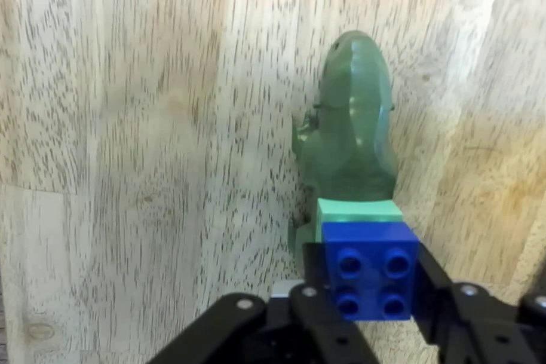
Next: the mint-green block at (337, 211) or the blue four-studded plastic brick at (371, 248), which is closer to the camera?
The blue four-studded plastic brick is nearer.
Could you tell me the width of the blue four-studded plastic brick at (371, 248)?
About 0.029m across.
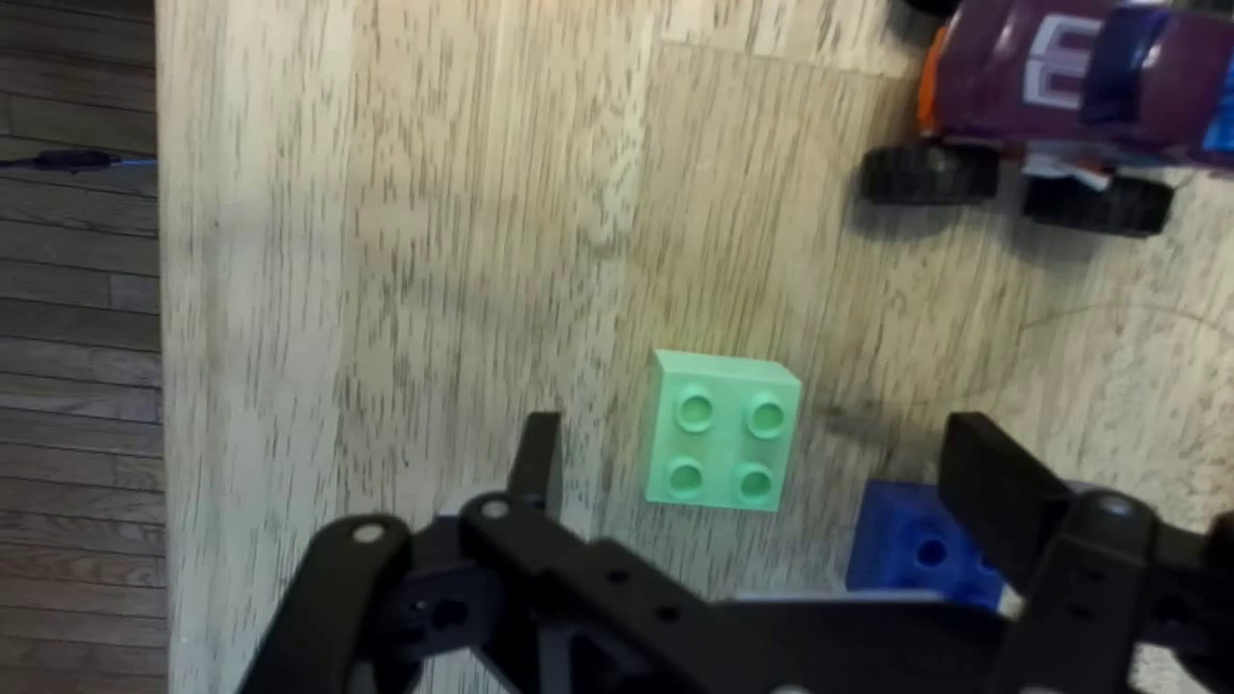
Next: the green block at (726, 401) or the purple toy truck at (1077, 88), which is closer to the camera?
The purple toy truck is nearer.
Could you tell me the width of the green block at (726, 401)?
About 0.032m across.
